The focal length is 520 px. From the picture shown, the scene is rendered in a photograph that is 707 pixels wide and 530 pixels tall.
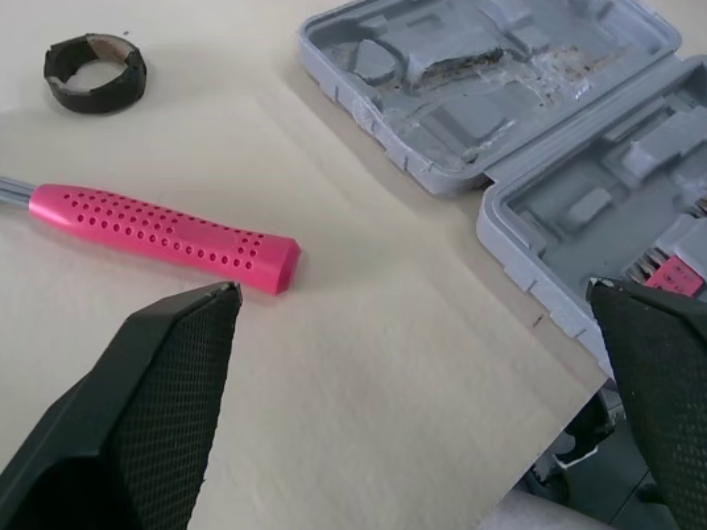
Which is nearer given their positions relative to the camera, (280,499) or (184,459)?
(184,459)

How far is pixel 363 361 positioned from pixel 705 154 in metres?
0.204

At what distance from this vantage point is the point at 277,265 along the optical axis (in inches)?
7.58

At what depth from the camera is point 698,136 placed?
9.72 inches

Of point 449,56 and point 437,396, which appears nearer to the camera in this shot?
point 437,396

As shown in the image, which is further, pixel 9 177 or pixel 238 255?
pixel 9 177

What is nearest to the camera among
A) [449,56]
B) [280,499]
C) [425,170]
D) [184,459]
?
[184,459]

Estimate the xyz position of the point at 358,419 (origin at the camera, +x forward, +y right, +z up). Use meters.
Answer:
(0.182, 0.002, -0.054)

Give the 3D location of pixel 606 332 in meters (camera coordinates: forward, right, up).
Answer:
(0.097, 0.048, -0.013)

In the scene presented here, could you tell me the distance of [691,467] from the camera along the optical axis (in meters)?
0.070

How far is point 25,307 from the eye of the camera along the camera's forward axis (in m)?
0.193

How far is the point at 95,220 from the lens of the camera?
196 millimetres

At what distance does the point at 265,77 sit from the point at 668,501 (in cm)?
25.1

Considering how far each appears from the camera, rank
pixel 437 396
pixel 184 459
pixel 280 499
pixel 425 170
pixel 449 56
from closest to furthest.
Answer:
pixel 184 459
pixel 280 499
pixel 437 396
pixel 425 170
pixel 449 56

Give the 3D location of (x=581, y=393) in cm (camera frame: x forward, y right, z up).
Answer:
(19.1, 8.5, -4.8)

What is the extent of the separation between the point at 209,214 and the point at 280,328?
6.2 centimetres

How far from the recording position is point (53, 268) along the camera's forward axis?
0.202 m

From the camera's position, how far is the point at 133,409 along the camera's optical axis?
0.063 metres

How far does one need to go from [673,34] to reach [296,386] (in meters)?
0.287

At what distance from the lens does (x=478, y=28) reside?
0.928 feet

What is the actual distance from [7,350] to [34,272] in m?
0.031

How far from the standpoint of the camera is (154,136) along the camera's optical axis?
0.243 m

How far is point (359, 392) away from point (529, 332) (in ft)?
0.234
